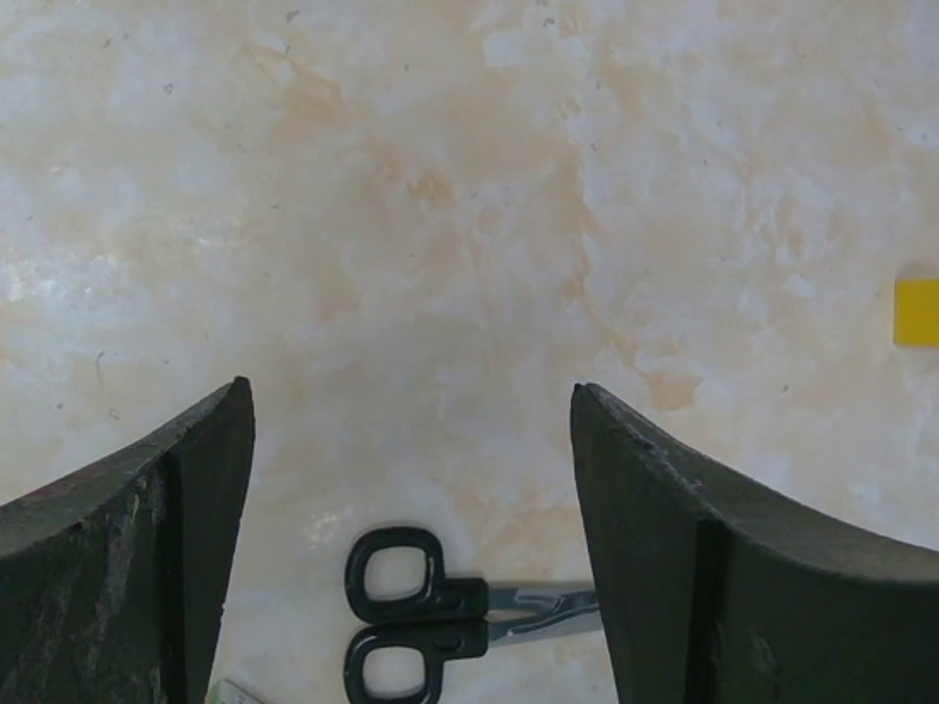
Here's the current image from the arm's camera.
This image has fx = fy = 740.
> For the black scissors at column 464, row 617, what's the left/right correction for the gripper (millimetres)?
Right: 15 millimetres
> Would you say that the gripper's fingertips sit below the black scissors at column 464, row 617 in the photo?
No
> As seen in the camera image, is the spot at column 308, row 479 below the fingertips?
Yes
